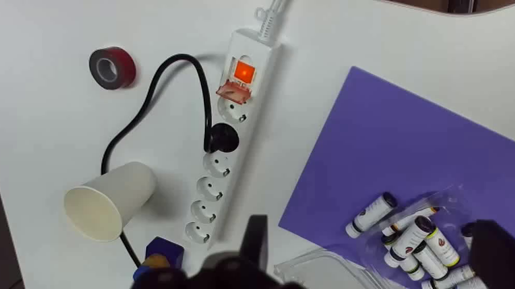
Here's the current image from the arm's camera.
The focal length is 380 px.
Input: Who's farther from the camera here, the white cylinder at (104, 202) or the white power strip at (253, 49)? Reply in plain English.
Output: The white cylinder is further away.
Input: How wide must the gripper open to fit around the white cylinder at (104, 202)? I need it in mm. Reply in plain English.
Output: About 78 mm.
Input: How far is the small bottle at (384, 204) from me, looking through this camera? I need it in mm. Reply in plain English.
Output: 488 mm.
